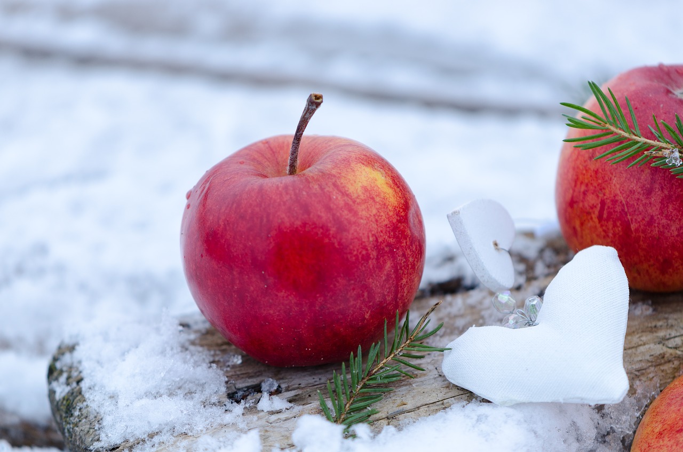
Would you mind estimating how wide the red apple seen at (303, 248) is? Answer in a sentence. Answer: A grasp on the red apple seen at (303, 248) requires a jaw opening of about 7.4 centimetres.
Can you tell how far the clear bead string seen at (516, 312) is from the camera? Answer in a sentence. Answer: The camera is separated from the clear bead string seen at (516, 312) by 29.1 centimetres.
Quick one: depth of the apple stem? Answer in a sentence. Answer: The range from the camera to the apple stem is 27.8 centimetres.
